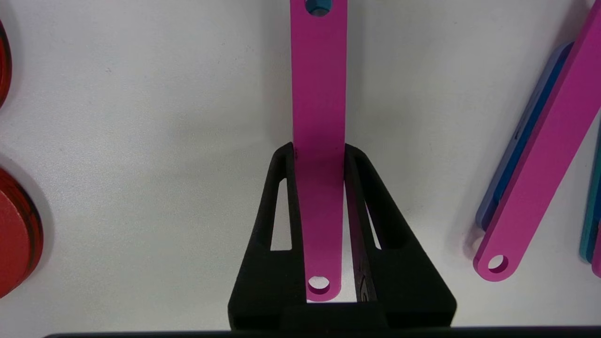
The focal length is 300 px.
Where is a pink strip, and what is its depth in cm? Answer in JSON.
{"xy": [318, 33], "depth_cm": 9.8}
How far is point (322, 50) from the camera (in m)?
0.099
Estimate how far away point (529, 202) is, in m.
0.127
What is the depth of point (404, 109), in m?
0.125
